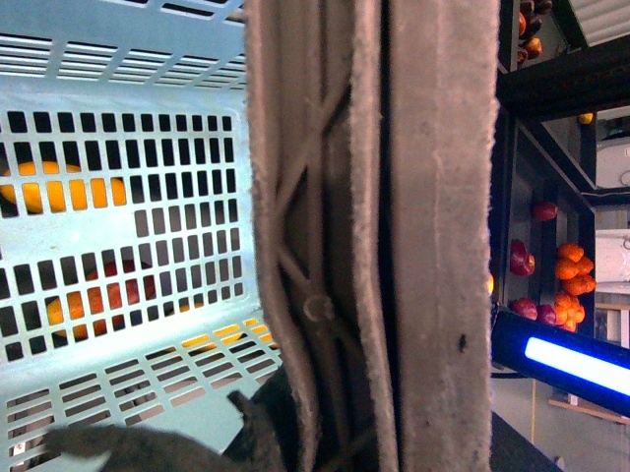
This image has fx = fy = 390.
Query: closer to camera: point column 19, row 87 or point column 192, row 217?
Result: point column 19, row 87
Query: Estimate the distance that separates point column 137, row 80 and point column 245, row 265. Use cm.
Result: 17.8
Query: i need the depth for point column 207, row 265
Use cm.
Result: 35.3
